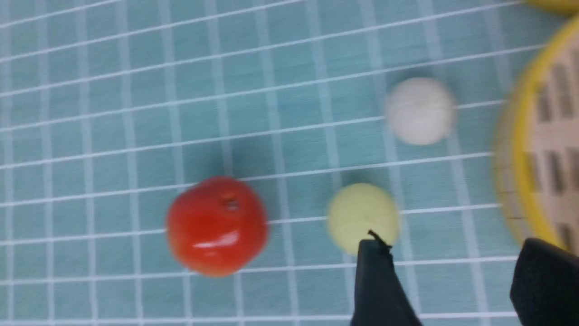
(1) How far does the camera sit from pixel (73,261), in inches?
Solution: 15.2 inches
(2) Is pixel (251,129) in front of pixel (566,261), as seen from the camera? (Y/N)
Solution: N
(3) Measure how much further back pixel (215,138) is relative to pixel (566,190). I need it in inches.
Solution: 3.9 inches
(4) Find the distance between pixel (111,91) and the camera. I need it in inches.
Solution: 15.9 inches
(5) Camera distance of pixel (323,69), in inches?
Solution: 14.1 inches
